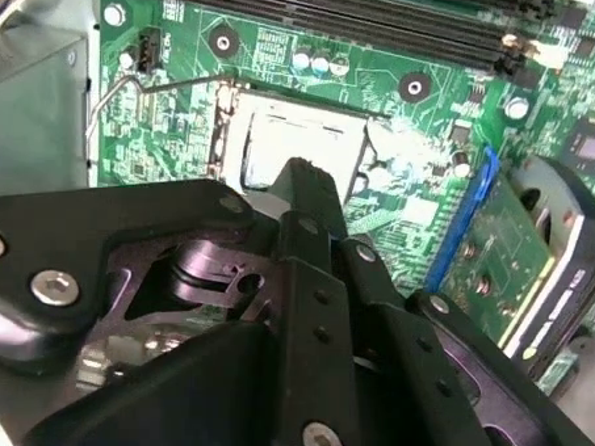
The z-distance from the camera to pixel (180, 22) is 197 mm.
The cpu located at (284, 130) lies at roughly 208 mm from the camera.
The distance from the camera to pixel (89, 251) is 79 mm.
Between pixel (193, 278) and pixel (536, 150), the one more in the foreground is pixel (193, 278).
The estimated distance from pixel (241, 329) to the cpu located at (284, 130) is 134 mm.
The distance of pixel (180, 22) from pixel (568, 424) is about 178 mm.
